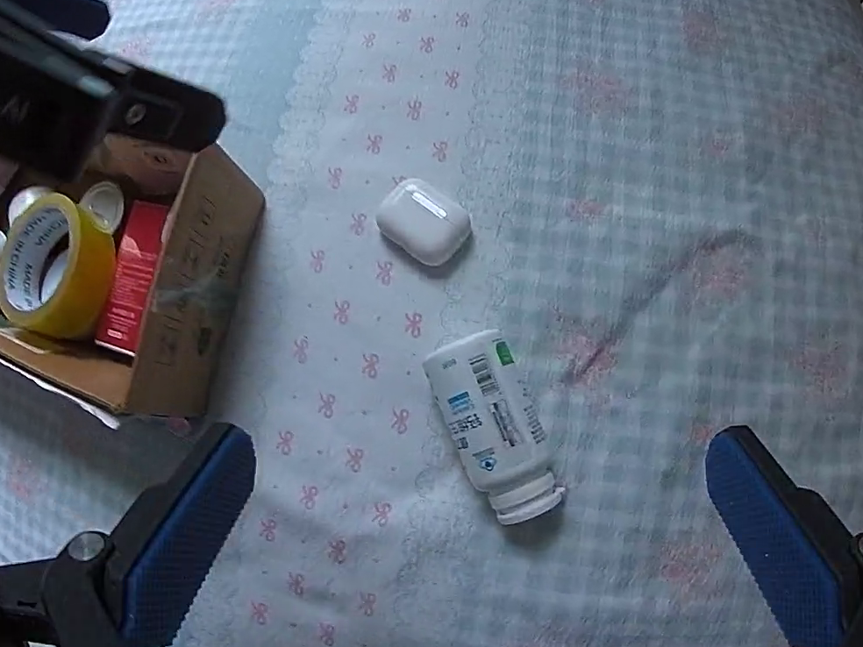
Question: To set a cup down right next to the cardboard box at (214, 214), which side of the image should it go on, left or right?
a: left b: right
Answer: a

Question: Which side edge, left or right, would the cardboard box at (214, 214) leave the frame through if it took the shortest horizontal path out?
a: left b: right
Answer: a

